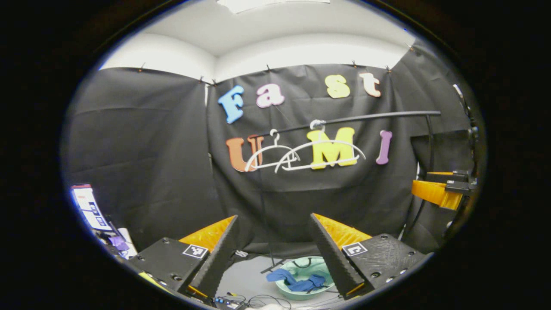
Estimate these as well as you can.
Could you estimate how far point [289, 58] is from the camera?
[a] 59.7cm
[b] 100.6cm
b
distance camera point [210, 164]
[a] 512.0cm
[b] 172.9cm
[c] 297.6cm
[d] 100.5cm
d
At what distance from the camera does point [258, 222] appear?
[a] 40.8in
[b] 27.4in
a
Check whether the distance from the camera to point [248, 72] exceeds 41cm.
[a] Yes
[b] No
a
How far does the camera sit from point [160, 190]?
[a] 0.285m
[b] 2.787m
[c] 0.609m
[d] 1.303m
c
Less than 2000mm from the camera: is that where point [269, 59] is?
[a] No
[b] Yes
b
